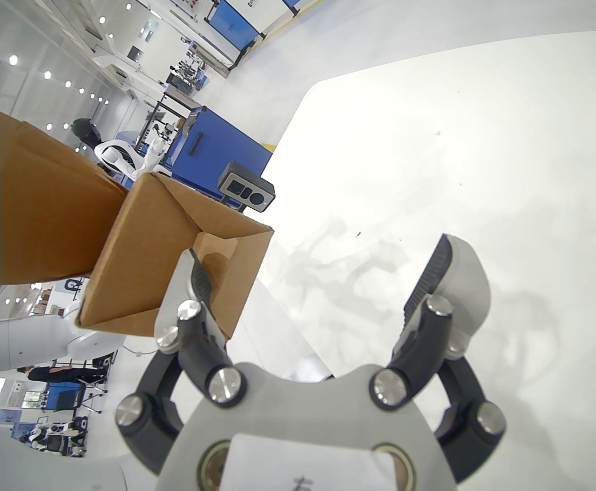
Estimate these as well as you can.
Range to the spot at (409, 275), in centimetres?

I'd estimate 31.3 centimetres.

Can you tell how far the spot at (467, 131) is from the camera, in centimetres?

32.9 centimetres.

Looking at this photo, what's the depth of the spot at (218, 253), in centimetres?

Depth: 16.0 centimetres.

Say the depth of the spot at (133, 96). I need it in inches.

Looks like 185.3 inches.

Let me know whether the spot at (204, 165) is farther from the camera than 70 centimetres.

Yes

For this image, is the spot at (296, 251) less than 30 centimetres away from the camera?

No

